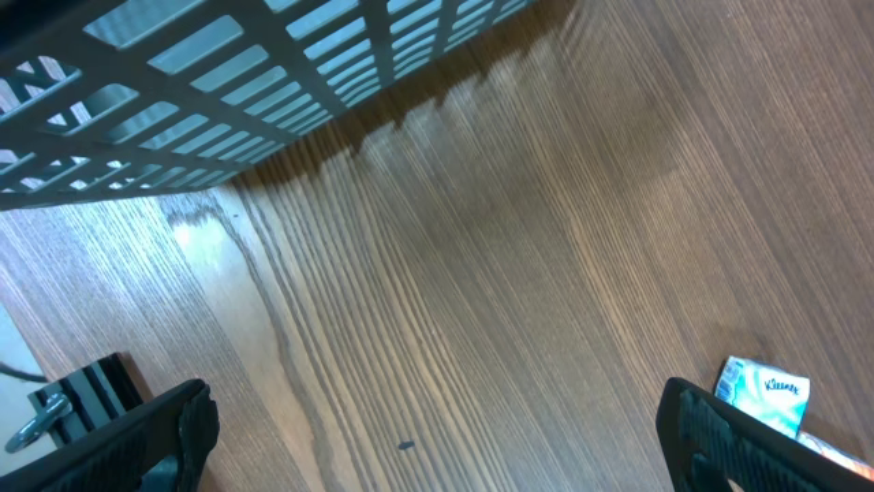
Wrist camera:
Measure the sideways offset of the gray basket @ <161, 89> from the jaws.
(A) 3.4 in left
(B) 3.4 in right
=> (A)
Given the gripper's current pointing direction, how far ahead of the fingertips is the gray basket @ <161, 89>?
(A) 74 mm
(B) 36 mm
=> (A)
